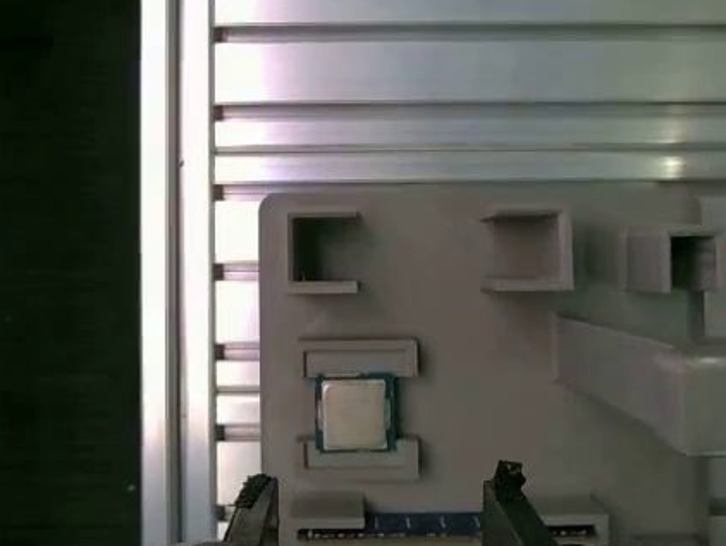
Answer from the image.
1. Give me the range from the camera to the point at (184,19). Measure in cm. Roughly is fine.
Approximately 34 centimeters.
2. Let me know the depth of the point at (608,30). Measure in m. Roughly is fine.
Approximately 0.34 meters.
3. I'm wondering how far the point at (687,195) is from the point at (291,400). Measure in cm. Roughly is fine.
Approximately 22 centimeters.
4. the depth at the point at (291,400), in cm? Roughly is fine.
Approximately 34 centimeters.
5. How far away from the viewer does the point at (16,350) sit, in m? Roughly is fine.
Approximately 1.20 meters.
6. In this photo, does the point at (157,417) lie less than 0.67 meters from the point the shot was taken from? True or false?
True.
